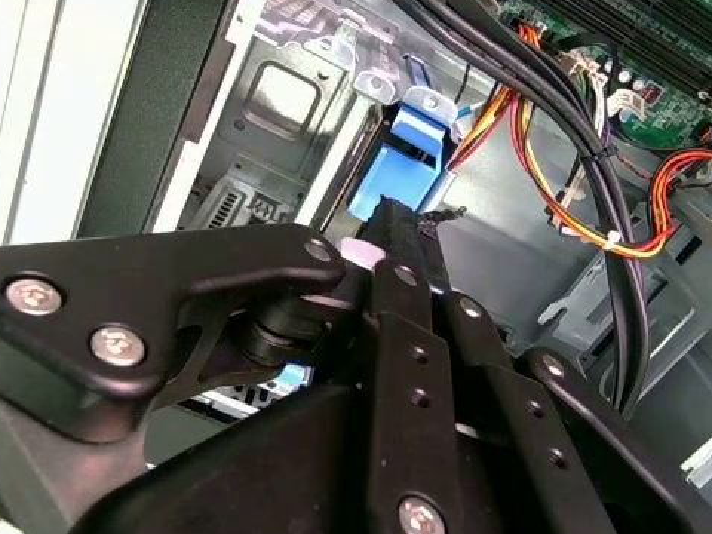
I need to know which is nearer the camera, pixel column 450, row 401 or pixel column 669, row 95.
Pixel column 450, row 401.
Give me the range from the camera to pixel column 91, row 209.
18.2 centimeters.
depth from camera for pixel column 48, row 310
7.2 centimeters.
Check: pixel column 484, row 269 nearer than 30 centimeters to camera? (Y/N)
N.
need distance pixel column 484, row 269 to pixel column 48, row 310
33.5 centimeters.
